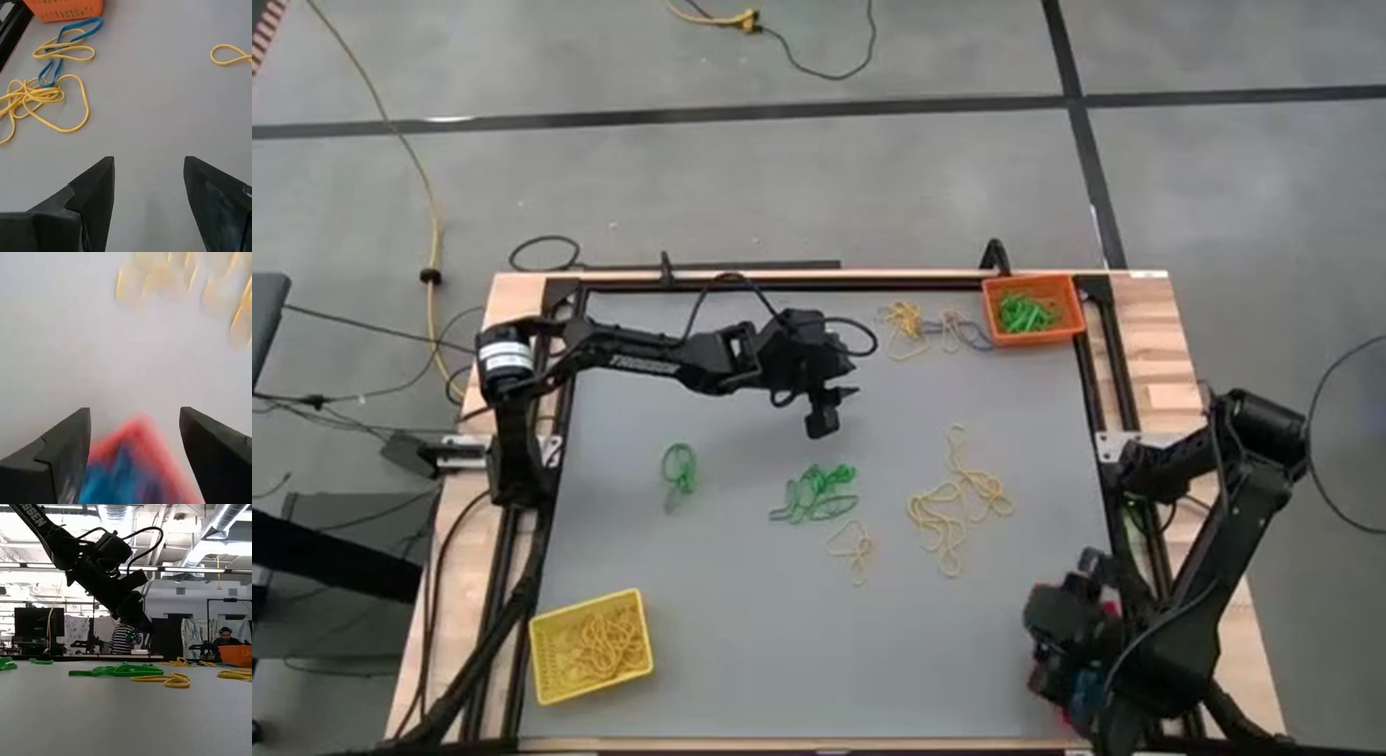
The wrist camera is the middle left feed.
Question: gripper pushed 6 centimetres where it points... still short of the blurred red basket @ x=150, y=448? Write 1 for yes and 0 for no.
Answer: 1

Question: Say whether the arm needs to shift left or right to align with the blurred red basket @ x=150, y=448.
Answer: right

